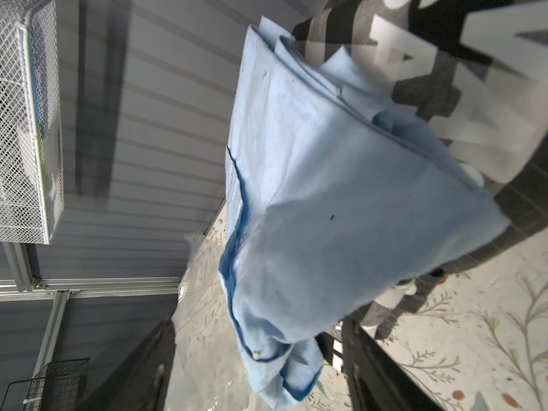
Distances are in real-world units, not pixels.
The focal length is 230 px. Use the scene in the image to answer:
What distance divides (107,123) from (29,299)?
65.8 centimetres

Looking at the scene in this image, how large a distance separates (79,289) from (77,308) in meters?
0.06

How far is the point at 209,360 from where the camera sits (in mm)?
570

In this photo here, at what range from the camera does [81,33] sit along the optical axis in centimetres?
31.7

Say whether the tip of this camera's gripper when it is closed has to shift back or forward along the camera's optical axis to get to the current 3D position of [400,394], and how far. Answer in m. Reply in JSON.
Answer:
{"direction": "back", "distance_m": 0.034}

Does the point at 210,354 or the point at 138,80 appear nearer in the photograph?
the point at 138,80

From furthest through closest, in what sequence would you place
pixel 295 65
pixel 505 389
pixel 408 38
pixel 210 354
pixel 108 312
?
1. pixel 108 312
2. pixel 210 354
3. pixel 505 389
4. pixel 295 65
5. pixel 408 38

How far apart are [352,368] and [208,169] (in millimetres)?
531

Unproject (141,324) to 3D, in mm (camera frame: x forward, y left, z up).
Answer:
(793, 470, -393)

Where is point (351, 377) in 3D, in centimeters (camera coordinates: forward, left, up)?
(8.9, -2.9, -6.0)

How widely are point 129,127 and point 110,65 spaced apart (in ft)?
0.35

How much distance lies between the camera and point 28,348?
2.025 feet

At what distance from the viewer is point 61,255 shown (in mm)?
632

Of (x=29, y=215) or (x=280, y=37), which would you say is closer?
(x=280, y=37)

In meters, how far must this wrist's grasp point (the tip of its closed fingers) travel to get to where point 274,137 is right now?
0.12

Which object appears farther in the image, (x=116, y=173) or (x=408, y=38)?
(x=116, y=173)

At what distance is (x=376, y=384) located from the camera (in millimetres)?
71

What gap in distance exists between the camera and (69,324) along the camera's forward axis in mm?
694

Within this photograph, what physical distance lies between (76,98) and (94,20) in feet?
0.42

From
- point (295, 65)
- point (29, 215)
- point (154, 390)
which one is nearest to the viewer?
point (154, 390)

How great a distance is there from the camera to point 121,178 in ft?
1.68

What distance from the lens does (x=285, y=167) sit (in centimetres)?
15.6

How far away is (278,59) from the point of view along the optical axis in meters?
0.16

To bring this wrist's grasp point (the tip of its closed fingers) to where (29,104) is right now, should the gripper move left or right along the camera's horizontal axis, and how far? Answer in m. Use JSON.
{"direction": "left", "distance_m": 0.279}

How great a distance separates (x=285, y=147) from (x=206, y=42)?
1.084 ft

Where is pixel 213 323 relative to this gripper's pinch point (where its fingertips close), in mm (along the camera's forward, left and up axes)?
(483, 149, -228)

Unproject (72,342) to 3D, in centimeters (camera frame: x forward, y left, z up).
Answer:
(67.3, 61.9, -39.2)
